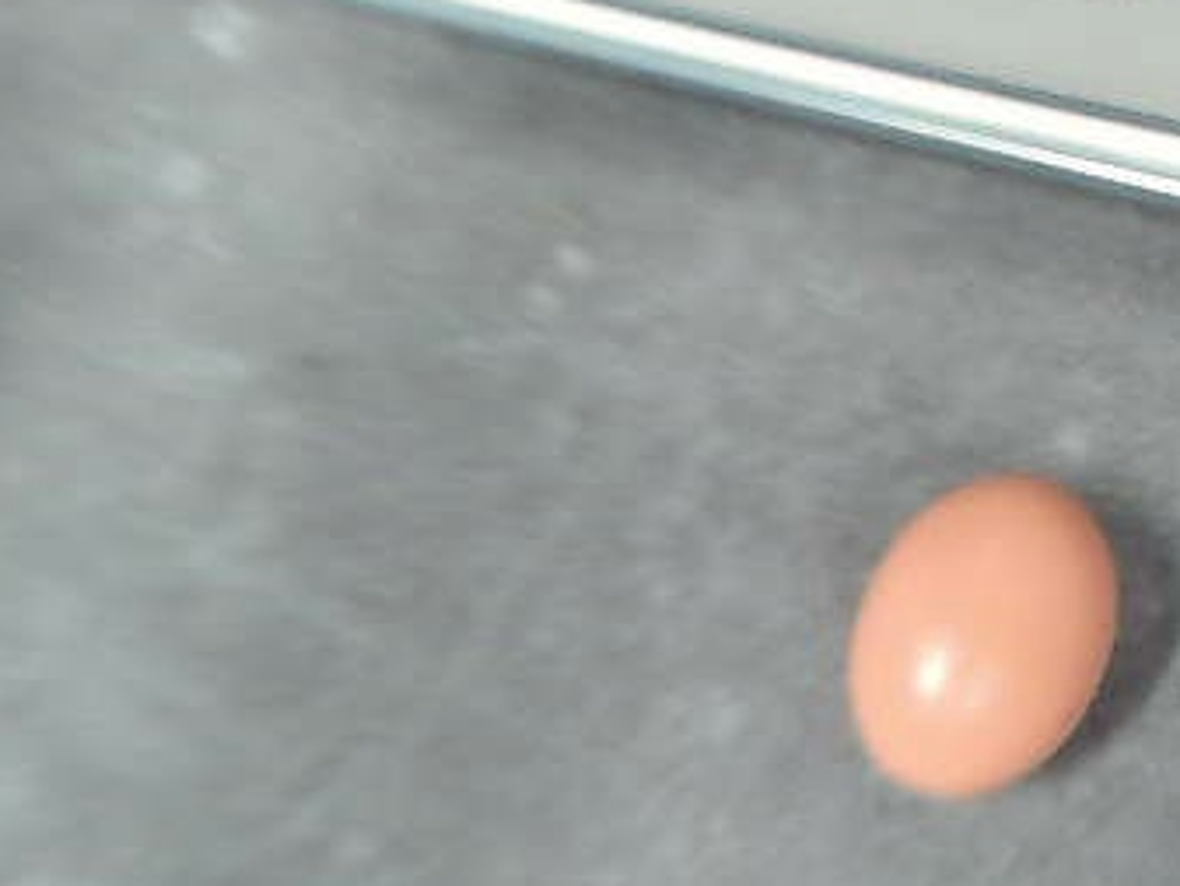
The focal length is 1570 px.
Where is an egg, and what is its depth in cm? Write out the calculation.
Pixel: (989, 639)
Endpoints: (921, 794), (1046, 481)
Apparent span = √((1046 − 921)² + (794 − 481)²) = 337 px
Physical span ≈ 5.9 cm
Depth = focal length × physical span ÷ apparent span = 1570 × 5.9 ÷ 337 = 27.5 cm
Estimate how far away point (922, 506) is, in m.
0.317
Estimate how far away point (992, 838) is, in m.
0.289
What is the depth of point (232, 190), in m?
0.416
